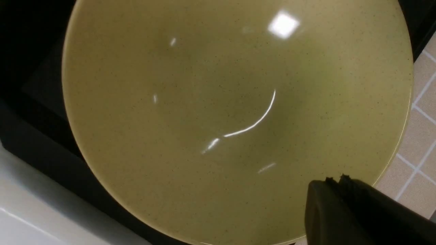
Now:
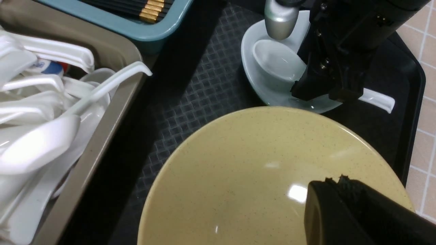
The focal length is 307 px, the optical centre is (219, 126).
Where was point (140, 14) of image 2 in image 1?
out of view
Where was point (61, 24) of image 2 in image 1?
out of view
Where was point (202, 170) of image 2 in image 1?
out of view
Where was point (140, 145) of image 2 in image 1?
out of view
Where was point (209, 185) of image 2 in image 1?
out of view
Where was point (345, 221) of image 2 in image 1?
on the gripper
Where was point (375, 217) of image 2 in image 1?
on the gripper
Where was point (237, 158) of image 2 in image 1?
out of view
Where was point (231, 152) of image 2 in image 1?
out of view
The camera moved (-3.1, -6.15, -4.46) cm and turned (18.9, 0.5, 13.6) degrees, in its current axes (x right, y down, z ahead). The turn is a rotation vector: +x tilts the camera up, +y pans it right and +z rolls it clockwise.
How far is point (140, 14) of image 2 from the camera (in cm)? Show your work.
In image 1: out of view, so can't triangulate
Depth by eye ≈ 38.3 cm
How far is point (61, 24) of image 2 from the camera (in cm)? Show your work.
In image 1: out of view, so can't triangulate
Depth by eye ≈ 28.4 cm
